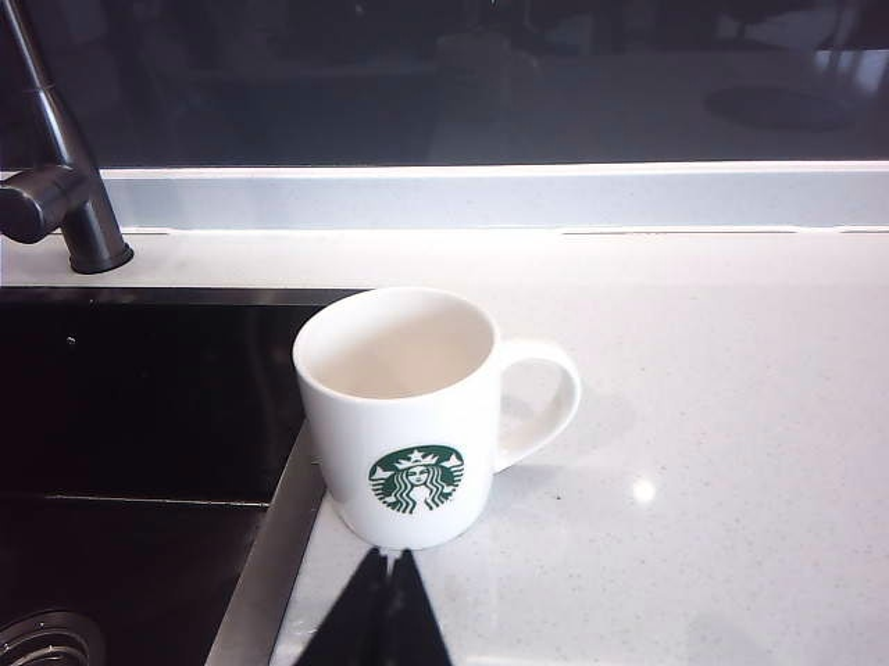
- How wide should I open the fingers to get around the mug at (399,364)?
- 10.4 cm.
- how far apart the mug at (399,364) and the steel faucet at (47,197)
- 31.2 cm.
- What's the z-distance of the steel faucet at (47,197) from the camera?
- 44.5 cm.
